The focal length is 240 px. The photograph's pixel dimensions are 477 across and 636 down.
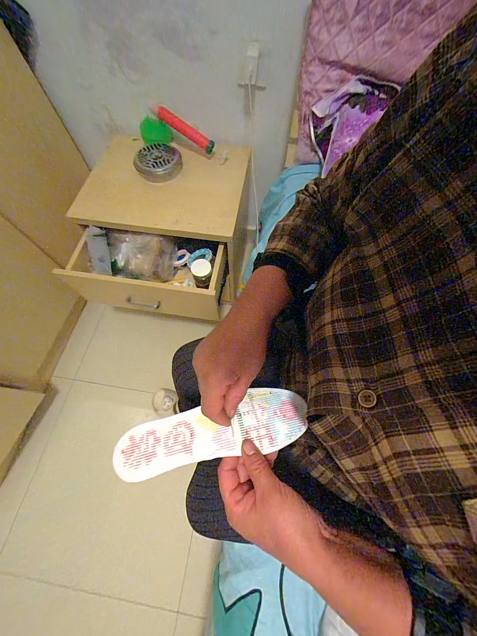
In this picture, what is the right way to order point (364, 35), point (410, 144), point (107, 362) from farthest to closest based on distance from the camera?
1. point (107, 362)
2. point (364, 35)
3. point (410, 144)

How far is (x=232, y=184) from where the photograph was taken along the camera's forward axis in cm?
86.9

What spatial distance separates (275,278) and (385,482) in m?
0.207

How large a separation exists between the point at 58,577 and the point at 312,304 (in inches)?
46.83

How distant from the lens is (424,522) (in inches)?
5.77

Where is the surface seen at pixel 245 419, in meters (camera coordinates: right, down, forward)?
(0.007, 0.114, 0.268)

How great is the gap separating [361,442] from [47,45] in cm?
114.2

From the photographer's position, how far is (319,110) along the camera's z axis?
617mm

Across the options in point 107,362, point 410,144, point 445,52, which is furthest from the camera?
point 107,362

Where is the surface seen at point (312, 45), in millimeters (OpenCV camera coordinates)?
(168, -620, 549)

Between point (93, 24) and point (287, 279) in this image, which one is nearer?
point (287, 279)

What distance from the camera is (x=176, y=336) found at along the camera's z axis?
109.0 centimetres

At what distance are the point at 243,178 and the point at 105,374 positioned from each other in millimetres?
941

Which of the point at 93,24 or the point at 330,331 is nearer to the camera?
the point at 330,331

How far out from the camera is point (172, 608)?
0.719 meters

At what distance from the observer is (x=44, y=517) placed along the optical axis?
886 millimetres

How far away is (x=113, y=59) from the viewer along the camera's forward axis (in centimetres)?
65.9

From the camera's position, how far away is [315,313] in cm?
27.9

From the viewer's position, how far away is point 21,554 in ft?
2.633

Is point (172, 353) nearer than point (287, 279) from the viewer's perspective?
No

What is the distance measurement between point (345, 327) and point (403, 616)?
0.227 metres

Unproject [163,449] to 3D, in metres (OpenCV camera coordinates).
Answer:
(-0.076, 0.134, 0.246)

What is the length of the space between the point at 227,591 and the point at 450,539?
0.447 metres
